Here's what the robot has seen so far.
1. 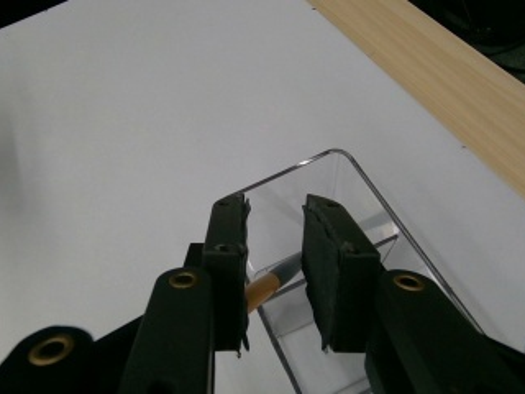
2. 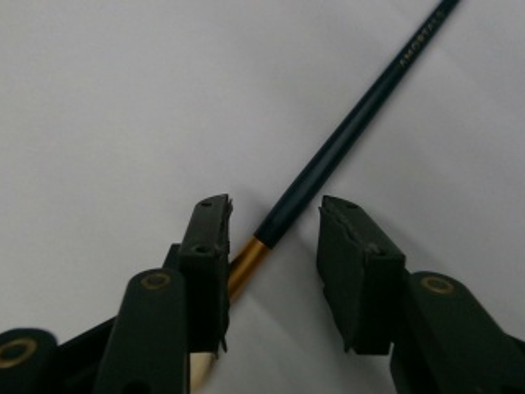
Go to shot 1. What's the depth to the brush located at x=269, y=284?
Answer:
10.4 centimetres
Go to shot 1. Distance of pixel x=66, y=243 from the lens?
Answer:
25.6 centimetres
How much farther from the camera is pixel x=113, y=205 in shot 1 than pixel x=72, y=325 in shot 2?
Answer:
15.5 centimetres
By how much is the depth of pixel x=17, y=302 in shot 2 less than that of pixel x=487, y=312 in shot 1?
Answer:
10.2 centimetres
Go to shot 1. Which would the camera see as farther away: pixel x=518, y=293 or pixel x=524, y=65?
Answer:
pixel x=524, y=65
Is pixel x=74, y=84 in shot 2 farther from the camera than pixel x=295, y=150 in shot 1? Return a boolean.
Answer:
false
